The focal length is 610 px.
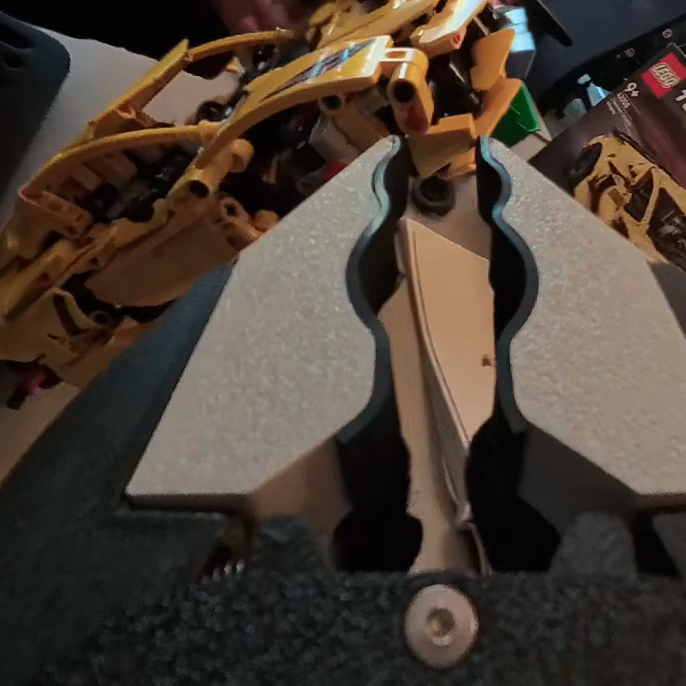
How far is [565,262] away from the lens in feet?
0.296

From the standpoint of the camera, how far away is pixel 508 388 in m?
0.076

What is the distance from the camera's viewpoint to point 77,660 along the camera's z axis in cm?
5.9

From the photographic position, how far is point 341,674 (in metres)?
0.054

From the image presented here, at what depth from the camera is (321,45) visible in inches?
7.16

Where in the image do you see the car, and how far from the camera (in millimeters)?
(166, 205), 182 millimeters

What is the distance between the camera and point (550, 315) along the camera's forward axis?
0.272 feet

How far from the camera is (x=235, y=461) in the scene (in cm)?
7.4
